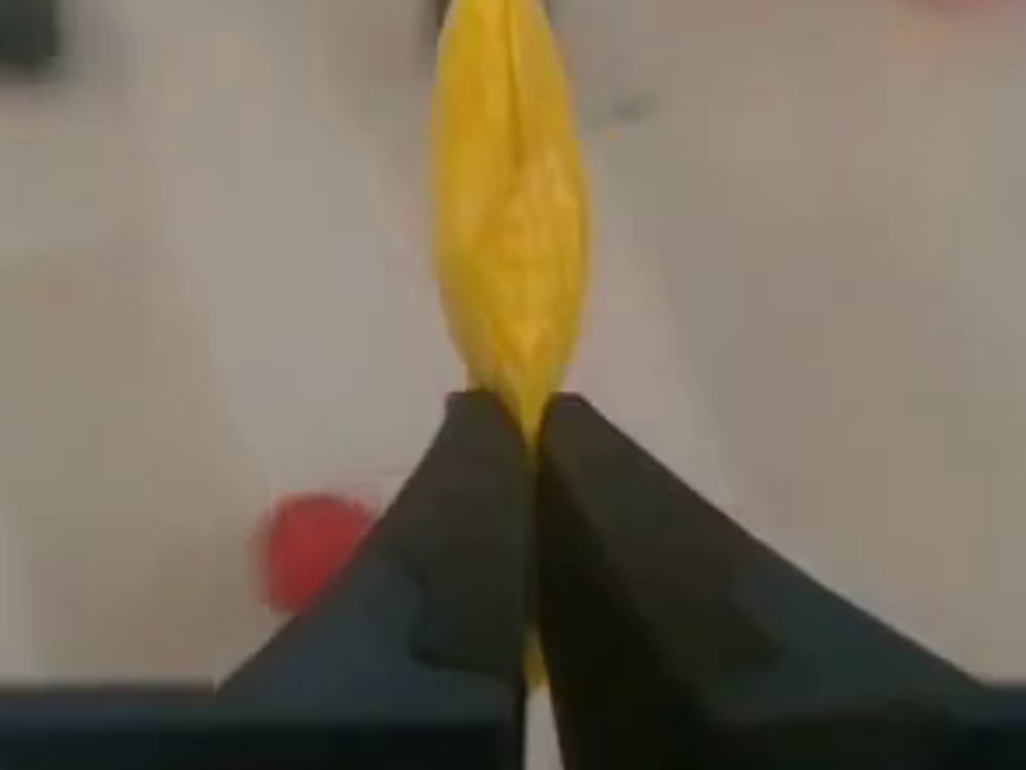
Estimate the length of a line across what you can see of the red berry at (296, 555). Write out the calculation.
Actual size ≈ 2.4 cm
Edges: (268, 599), (338, 494)
Size in the image = √((338 − 268)² + (599 − 494)²) = 126 px
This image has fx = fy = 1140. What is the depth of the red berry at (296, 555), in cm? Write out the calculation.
Distance from the camera = focal length × actual size ÷ size in the image = 1140 × 2.4 ÷ 126 = 21.7 cm
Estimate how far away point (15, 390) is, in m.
0.23
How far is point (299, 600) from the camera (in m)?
0.22
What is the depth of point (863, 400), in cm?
24.6
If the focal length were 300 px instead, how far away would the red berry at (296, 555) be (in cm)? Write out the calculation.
Distance from the camera = focal length × actual size ÷ size in the image = 300 × 2.4 ÷ 126 = 5.7 cm
